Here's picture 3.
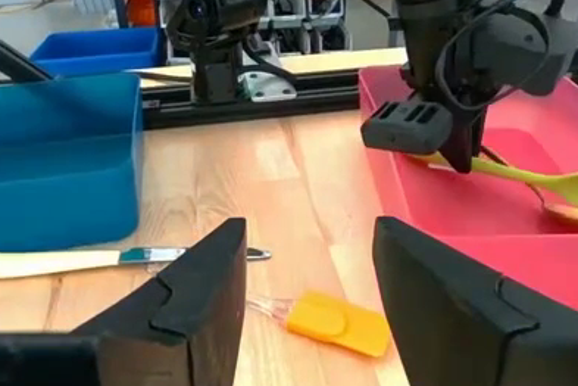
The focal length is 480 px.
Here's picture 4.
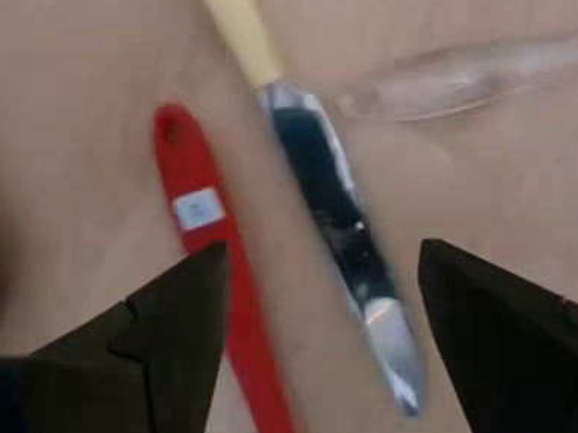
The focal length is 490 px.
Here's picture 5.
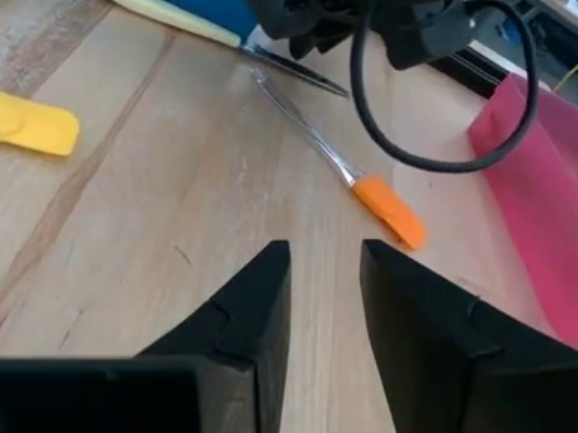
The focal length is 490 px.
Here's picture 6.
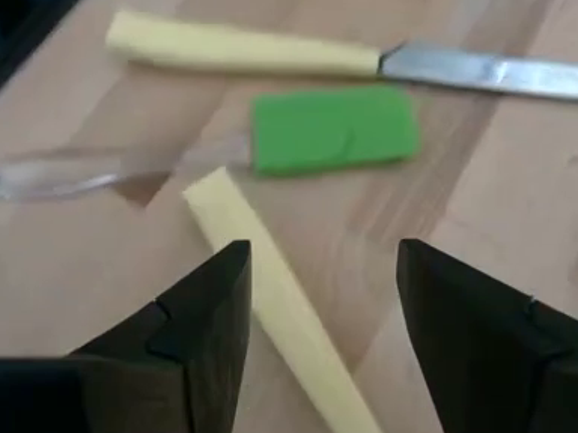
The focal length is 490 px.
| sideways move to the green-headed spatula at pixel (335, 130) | Right: 12mm. |
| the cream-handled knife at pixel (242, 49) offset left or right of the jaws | Left: 24mm. |
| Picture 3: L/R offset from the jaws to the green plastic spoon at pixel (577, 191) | Right: 215mm. |
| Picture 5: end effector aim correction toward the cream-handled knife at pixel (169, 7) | Left: 88mm; up: 47mm. |
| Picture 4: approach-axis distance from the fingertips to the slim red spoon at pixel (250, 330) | 23mm. |
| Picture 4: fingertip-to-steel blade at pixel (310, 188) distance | 41mm. |
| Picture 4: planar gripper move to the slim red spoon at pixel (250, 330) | Left: 18mm; down: 38mm. |
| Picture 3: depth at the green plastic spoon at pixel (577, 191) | 340mm. |
